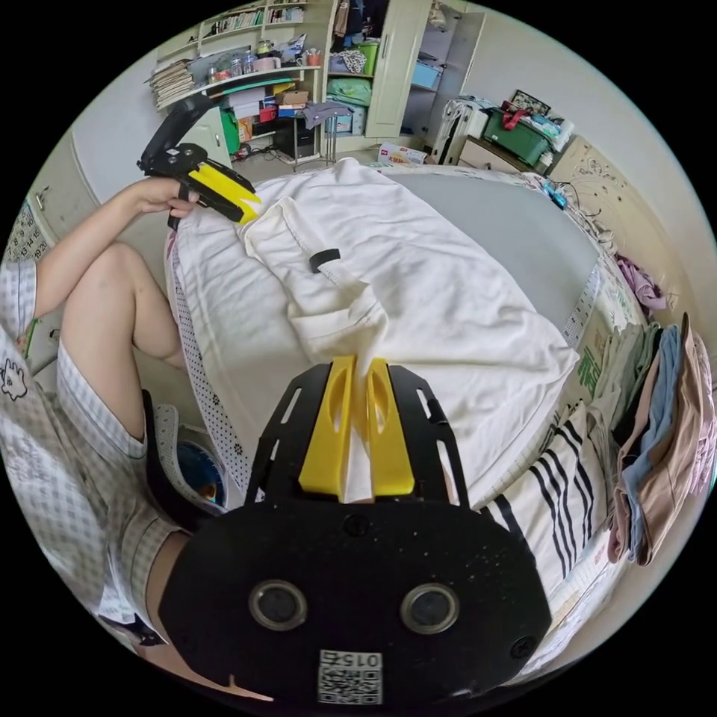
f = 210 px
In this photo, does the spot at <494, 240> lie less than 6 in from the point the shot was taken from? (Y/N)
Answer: N
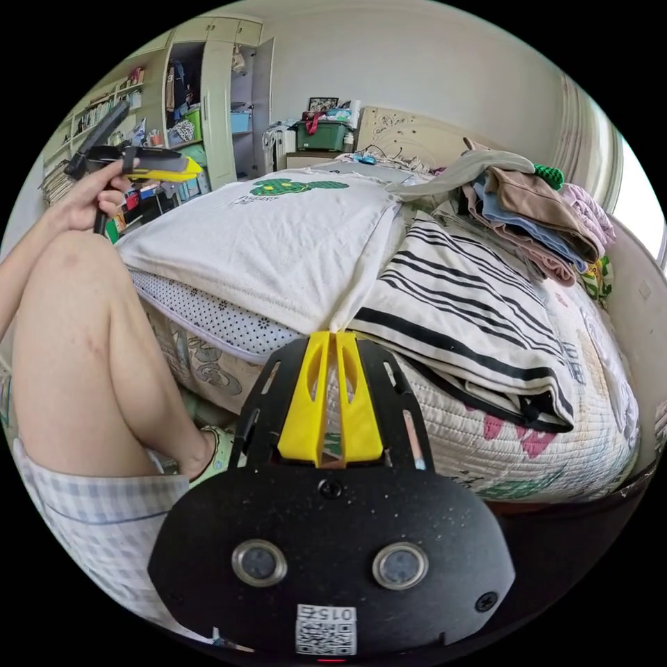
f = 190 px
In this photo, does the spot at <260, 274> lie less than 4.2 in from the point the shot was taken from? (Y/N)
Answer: N
